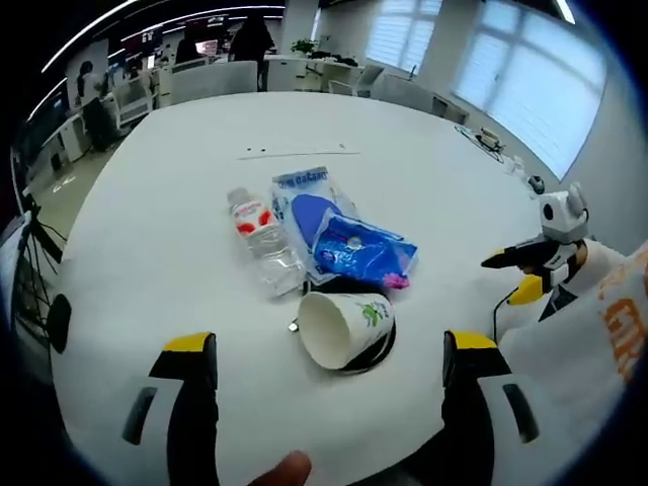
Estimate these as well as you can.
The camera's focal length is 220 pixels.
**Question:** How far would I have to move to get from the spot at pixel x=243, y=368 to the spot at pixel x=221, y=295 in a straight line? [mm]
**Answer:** 93 millimetres

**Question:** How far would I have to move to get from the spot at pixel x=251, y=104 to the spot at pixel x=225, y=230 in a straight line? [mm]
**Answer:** 611 millimetres

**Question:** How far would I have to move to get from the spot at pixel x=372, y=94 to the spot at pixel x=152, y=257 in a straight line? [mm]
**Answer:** 2866 millimetres

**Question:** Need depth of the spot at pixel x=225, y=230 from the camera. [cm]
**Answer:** 29.0 centimetres

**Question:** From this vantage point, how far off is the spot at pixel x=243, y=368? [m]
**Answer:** 0.187 metres

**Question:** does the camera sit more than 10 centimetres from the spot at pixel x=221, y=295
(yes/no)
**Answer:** Yes

